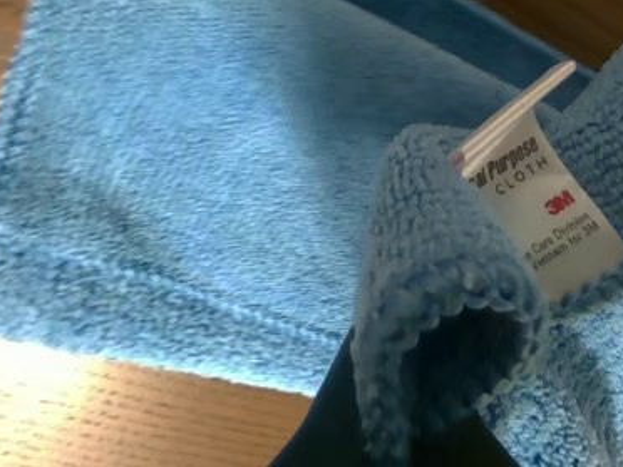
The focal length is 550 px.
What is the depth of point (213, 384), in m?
0.154
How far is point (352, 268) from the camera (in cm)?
14.2
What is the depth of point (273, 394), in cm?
16.0
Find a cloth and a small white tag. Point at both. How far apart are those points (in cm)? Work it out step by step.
Cloth: at (257, 79), depth ≈ 11.9 cm
Small white tag: at (565, 238), depth ≈ 9.8 cm
Gap in the image plane ≈ 6.8 cm
Depth gap = 11.9 - 9.8 = 2.1 cm
Distance = √(gap in the image plane² + depth gap²) = √(6.8² + 2.1²) = 7.1 cm
